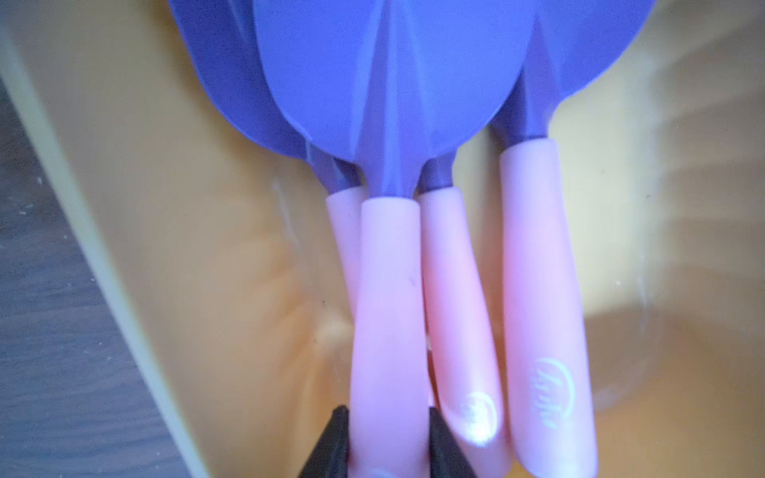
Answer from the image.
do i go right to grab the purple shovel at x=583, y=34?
Yes.
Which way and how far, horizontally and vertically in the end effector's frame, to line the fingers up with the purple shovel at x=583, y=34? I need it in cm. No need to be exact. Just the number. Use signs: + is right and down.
(6, -11)
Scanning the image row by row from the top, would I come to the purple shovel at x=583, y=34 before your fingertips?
Yes.
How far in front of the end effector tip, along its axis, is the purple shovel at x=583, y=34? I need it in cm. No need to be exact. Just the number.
4
